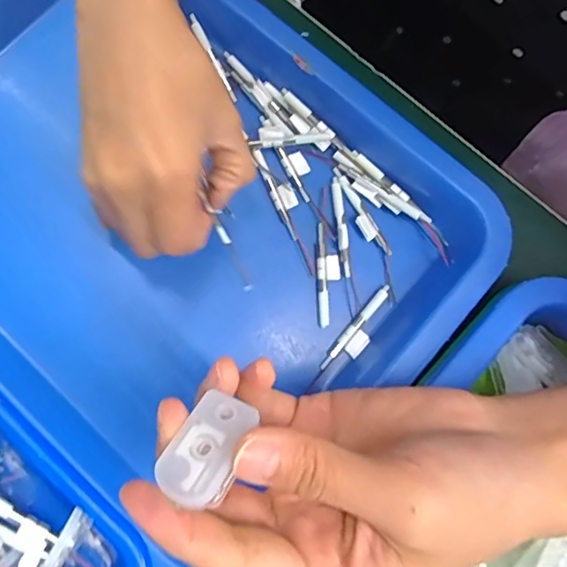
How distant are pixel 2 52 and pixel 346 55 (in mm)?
221

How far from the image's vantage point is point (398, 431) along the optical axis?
0.647 ft

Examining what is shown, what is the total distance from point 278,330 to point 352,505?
0.142 metres

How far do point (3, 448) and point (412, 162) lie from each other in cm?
27.4

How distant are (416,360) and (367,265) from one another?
0.062 metres

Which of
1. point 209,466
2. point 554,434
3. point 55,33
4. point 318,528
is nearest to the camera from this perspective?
point 209,466

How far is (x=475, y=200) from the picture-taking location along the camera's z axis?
0.292 metres

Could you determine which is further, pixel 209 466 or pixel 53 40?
pixel 53 40

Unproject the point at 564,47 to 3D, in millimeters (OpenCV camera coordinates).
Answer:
(129, -111, 250)

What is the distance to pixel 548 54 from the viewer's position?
0.850 ft

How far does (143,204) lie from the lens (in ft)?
0.686

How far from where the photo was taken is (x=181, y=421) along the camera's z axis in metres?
0.168

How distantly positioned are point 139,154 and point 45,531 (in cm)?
17.4

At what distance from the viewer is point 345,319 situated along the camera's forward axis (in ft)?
0.983

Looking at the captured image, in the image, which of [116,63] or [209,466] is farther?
[116,63]

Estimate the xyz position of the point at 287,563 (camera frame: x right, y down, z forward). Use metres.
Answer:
(0.000, 0.084, 0.165)

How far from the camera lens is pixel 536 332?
0.296 meters

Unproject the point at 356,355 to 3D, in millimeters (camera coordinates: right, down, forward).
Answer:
(38, 39, 298)

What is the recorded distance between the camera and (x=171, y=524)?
151mm

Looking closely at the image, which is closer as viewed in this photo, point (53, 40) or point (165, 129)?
point (165, 129)

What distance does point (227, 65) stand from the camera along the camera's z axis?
0.305 meters

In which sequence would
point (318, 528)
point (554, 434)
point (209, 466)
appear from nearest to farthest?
point (209, 466), point (318, 528), point (554, 434)
